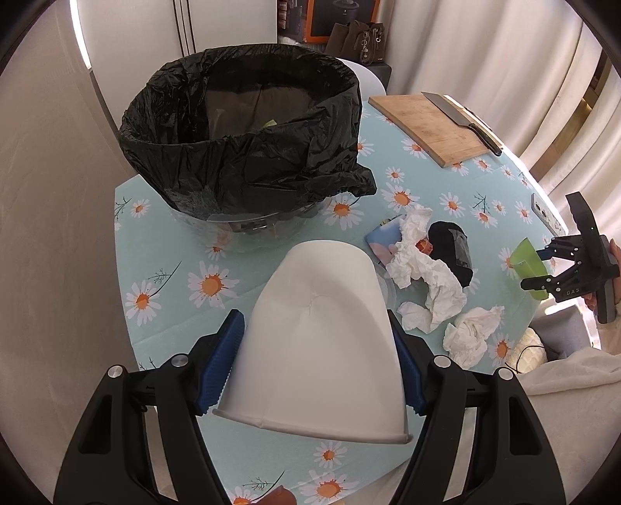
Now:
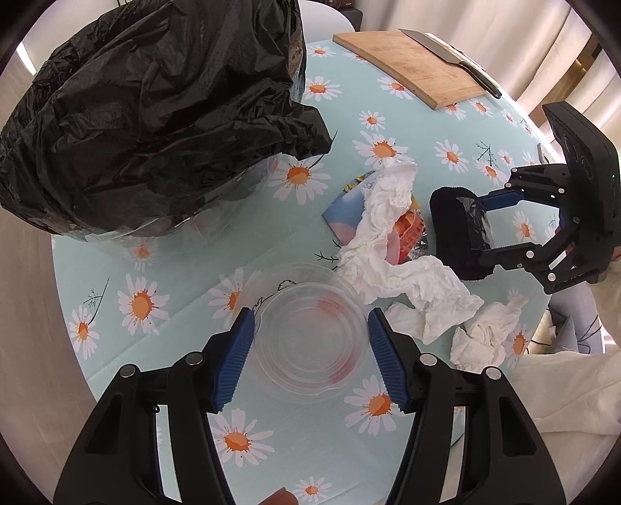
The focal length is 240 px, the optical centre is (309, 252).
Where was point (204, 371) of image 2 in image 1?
on the gripper
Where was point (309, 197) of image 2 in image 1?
[348, 225]
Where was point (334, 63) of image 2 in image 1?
[369, 124]
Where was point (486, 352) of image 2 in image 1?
[470, 339]
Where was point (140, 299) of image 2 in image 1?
[211, 280]
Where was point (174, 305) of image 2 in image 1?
[243, 287]
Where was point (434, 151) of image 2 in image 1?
[439, 200]
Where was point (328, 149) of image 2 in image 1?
[374, 192]
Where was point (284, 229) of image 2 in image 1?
hidden
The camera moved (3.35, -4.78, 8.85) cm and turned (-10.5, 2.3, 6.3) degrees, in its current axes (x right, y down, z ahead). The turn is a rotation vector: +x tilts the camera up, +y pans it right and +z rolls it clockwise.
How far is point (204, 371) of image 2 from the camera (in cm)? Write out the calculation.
Same point in image 1: it moves with the camera, so can't triangulate
Depth ~ 6.9 cm
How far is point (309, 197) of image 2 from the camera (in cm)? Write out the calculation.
Same point in image 1: (348, 225)
Lens distortion: small
Without the rotation = (348, 225) rotated by (10.5, -2.3, -6.3) degrees = (334, 176)
Disparity in x = 334 - 309 = 25 px
Pixels from centre = 334 - 309 = 25 px
Depth = (focal length * move right - pixels from centre * move ahead) / disparity = (240 * 3.35 - 25 * 8.85) / 25 = (804 - 221.25) / 25 = 582.75 / 25 = 23.3 cm
